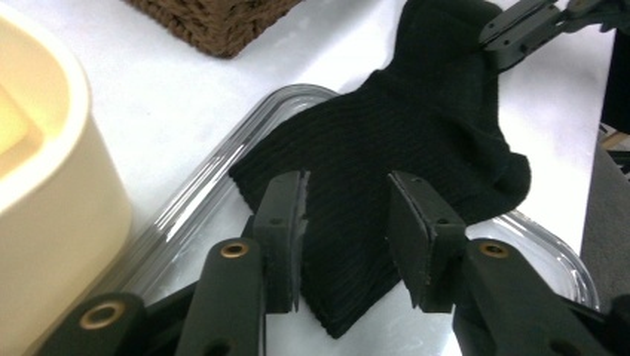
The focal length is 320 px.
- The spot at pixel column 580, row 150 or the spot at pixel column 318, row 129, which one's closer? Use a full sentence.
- Of the spot at pixel column 580, row 150 and the spot at pixel column 318, row 129, the one nearer the lens is the spot at pixel column 318, row 129.
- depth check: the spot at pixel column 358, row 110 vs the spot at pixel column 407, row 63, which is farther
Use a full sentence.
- Of the two, the spot at pixel column 358, row 110 and the spot at pixel column 407, row 63, the farther is the spot at pixel column 407, row 63.
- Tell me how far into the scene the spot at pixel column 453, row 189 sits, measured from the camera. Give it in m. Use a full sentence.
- The spot at pixel column 453, row 189 sits 0.167 metres from the camera.
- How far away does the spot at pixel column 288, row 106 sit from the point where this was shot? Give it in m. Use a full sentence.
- The spot at pixel column 288, row 106 lies at roughly 0.170 metres from the camera.
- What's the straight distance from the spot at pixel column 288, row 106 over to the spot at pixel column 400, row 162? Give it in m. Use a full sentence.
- distance from the spot at pixel column 288, row 106 to the spot at pixel column 400, row 162 is roughly 0.065 metres
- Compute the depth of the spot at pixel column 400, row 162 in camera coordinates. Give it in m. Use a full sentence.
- The camera's distance to the spot at pixel column 400, row 162 comes out to 0.167 metres.
